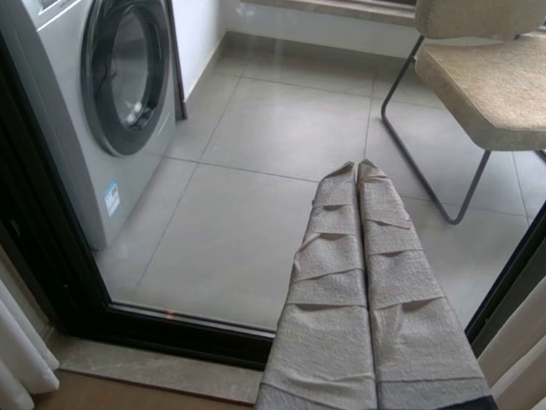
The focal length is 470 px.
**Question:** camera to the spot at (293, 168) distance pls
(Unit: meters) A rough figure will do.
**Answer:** 1.44 meters.

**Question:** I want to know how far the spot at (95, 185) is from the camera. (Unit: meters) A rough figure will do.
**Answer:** 1.07 meters.

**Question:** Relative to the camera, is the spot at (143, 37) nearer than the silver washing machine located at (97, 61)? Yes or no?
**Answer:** No.

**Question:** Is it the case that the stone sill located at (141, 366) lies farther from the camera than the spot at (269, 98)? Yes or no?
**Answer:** No.

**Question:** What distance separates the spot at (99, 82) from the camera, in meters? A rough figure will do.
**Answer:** 1.00 meters.

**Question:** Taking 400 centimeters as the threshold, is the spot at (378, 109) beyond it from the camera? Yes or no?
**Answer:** No.

